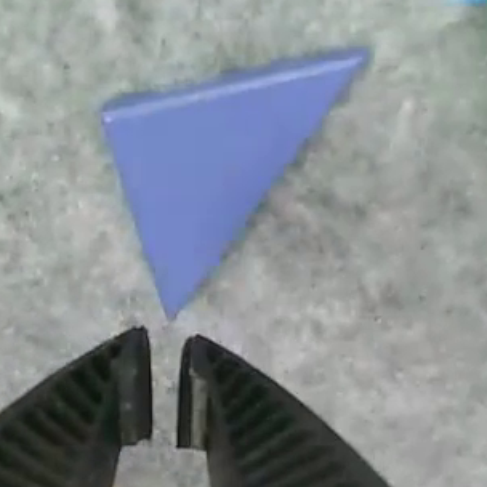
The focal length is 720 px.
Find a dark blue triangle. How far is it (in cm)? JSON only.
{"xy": [218, 151], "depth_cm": 13.2}
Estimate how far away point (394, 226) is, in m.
0.148
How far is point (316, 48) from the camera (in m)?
0.130
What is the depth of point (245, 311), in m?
0.159
